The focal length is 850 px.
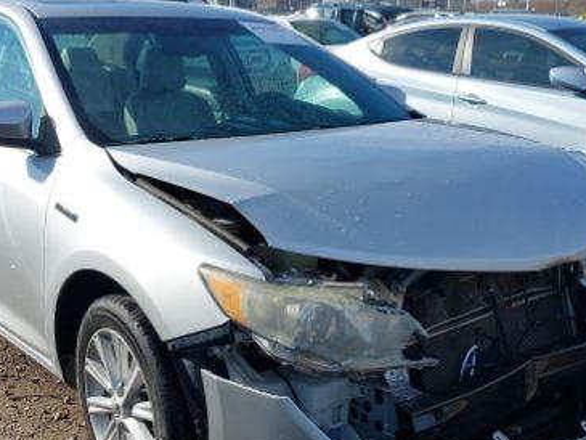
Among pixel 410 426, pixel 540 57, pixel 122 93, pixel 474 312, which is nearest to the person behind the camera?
pixel 410 426

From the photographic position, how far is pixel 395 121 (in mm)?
3839

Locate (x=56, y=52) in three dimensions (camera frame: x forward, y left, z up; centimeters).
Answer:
(339, 93, 66)

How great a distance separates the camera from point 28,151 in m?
3.20

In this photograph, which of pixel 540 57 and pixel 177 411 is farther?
pixel 540 57

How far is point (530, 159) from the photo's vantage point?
3055 mm

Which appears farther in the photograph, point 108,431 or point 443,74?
point 443,74

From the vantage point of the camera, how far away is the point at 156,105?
11.1ft

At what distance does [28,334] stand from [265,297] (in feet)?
4.80

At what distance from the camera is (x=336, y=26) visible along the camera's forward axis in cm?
1471

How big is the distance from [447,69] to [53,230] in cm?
486

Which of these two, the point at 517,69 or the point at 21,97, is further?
the point at 517,69

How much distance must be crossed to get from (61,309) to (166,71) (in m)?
1.13

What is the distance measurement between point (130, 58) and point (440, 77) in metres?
4.08

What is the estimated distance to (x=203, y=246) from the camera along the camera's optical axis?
7.99ft

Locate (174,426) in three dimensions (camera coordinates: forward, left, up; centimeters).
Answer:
(244, 34, -60)

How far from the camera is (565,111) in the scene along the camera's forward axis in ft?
20.9

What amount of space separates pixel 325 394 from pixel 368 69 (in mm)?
5712

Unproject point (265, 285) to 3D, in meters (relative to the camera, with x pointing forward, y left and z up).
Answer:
(2.28, 0.07, -0.17)

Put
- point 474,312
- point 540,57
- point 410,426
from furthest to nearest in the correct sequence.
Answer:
point 540,57, point 474,312, point 410,426

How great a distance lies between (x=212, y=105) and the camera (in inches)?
140

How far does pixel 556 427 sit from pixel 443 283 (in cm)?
53

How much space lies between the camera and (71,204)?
2.91 m
